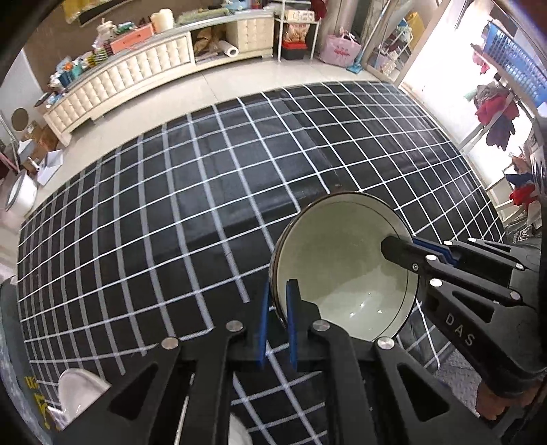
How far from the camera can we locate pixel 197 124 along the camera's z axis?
1.068 feet

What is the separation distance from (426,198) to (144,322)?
0.475 meters

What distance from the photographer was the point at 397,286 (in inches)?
5.31

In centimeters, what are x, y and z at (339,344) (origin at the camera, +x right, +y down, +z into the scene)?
(2.3, 4.2, 6.5)

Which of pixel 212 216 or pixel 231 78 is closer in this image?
pixel 212 216

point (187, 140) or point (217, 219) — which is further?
point (187, 140)

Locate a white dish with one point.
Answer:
[79,387]

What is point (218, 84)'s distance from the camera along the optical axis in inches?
42.06

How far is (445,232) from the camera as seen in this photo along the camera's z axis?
0.278 m

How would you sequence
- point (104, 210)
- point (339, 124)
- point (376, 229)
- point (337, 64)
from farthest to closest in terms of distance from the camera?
point (337, 64) → point (339, 124) → point (104, 210) → point (376, 229)

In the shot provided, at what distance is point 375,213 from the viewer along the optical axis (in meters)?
0.143

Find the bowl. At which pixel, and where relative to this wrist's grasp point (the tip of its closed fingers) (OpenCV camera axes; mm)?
[345, 270], offset (54, -3, 25)

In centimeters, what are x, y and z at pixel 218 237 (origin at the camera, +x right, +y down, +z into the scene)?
(-7.2, 0.9, 25.4)

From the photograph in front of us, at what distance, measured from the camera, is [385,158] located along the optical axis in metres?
0.323

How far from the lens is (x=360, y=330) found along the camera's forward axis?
0.433 ft

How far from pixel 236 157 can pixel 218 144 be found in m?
0.043

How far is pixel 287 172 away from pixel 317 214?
0.555 feet

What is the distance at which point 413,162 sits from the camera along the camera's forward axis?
0.328 m

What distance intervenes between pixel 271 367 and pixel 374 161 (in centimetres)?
34.3
